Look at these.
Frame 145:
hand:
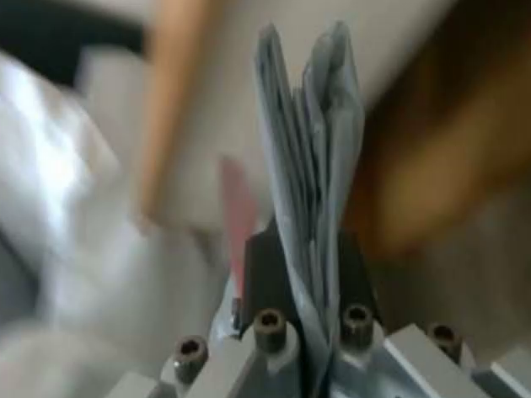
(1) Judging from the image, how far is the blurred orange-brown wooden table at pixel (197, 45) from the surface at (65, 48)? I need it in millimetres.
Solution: 450 millimetres
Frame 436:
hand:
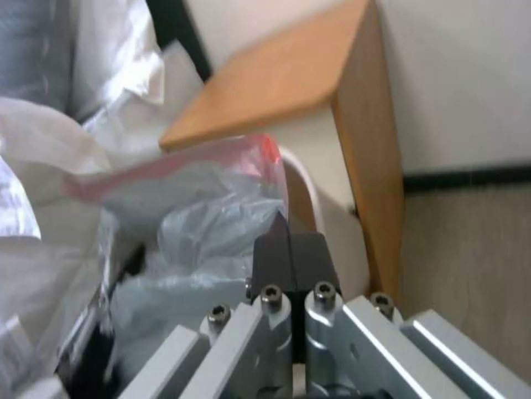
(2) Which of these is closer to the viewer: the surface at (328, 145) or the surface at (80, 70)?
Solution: the surface at (328, 145)
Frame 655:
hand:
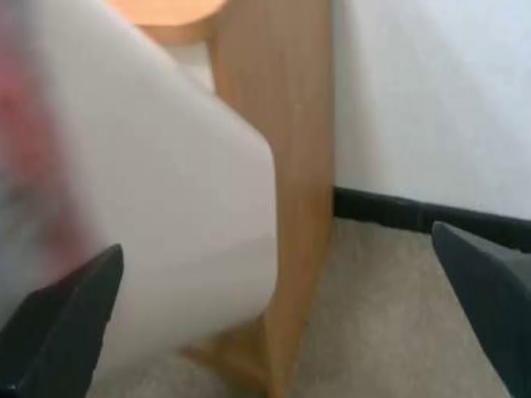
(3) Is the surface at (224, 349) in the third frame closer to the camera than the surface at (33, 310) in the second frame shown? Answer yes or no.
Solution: no
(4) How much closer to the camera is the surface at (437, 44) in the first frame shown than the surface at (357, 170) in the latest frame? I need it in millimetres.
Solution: 183 millimetres
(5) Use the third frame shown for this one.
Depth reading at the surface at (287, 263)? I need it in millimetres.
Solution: 507 millimetres
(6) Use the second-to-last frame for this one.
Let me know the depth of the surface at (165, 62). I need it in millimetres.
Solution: 687 millimetres
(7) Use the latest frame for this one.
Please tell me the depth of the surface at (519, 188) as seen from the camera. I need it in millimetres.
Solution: 612 millimetres
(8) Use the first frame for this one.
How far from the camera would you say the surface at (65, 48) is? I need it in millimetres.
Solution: 647 millimetres
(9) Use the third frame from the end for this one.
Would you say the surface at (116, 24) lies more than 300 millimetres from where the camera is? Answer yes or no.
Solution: yes
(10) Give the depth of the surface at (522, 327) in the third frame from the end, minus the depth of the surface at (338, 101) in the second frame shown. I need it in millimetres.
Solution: 115 millimetres
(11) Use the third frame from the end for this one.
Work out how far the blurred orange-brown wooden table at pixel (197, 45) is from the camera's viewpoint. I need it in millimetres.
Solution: 300 millimetres
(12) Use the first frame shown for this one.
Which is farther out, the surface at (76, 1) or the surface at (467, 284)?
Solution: the surface at (76, 1)
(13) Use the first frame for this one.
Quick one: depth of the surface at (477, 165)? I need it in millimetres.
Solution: 463 millimetres
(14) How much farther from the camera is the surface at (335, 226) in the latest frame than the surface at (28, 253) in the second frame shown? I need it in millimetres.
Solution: 360 millimetres
